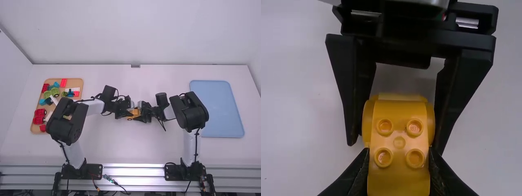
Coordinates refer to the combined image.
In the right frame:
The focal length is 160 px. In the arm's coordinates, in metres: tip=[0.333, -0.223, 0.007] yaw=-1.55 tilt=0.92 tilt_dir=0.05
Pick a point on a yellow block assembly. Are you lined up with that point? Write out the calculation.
Yellow block assembly: at (399, 139)
Spot straight below the gripper: (395, 157)
Gap right in the image ≈ 0.002 m
Gap up in the image ≈ 0.008 m
Image right, in the arm's axes = (cos(yaw), sin(yaw)) = (cos(-1.55), sin(-1.55)) = (0.021, -1.000)
Image up, in the arm's axes = (-sin(yaw), cos(yaw)) = (1.000, 0.021)
Move = gap right × image right + gap up × image up = 0.002 × (0.021, -1.000) + 0.008 × (1.000, 0.021) = (0.008, -0.002) m
Target = tip + move = (0.333, -0.223) + (0.008, -0.002) = (0.341, -0.225) m
Distance to move = √(0.008² + (-0.002)²) = 0.008 m
Lined up (within 0.02 m)? 0.008 < 0.02, so yes
